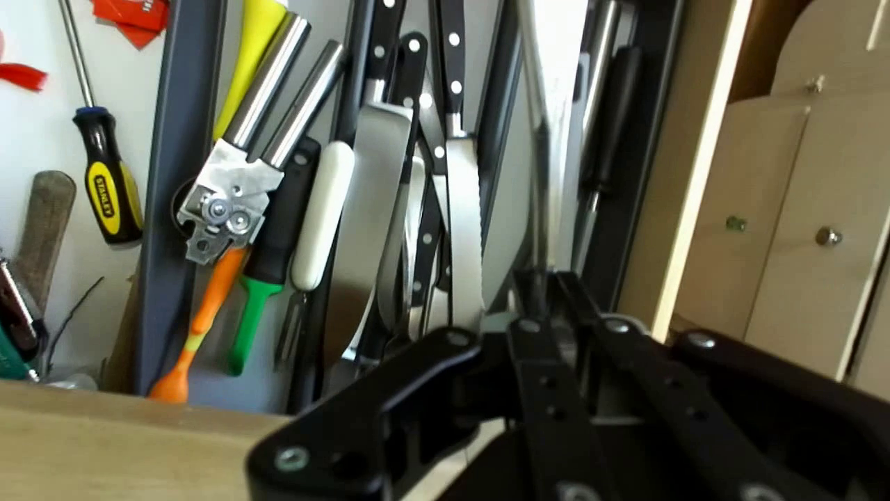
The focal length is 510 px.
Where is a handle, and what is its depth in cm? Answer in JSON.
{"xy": [325, 72], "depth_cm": 35.9}
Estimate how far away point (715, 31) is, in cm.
34.3
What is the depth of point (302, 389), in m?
0.403
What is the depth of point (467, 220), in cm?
39.7
